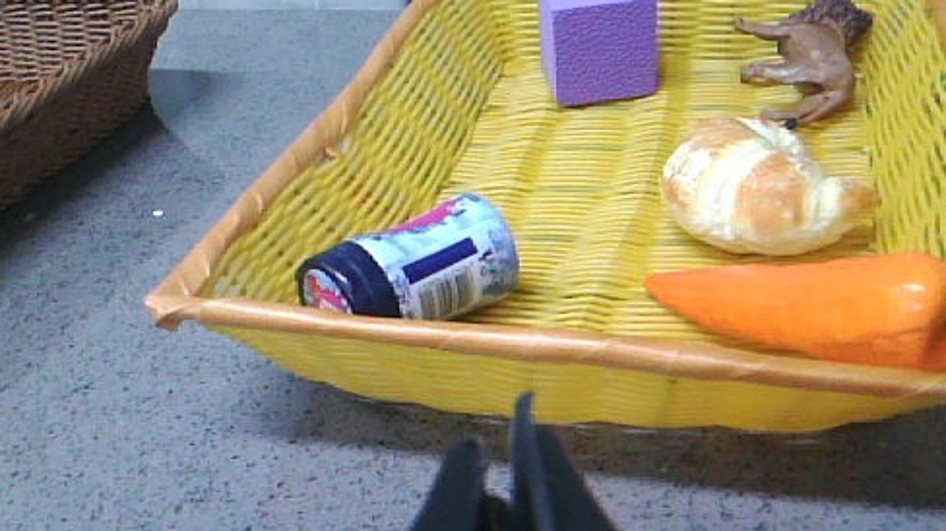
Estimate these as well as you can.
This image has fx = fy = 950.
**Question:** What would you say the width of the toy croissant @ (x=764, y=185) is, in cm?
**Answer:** Best guess: 7.6 centimetres.

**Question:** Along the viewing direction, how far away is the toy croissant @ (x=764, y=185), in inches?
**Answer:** 15.8 inches.

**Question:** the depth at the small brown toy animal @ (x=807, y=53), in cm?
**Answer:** Depth: 52.8 centimetres.

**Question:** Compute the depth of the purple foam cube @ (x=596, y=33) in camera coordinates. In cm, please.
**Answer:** Estimated at 53.8 centimetres.

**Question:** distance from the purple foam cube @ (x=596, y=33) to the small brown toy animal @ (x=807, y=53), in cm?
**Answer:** Roughly 11.6 centimetres in a straight line.

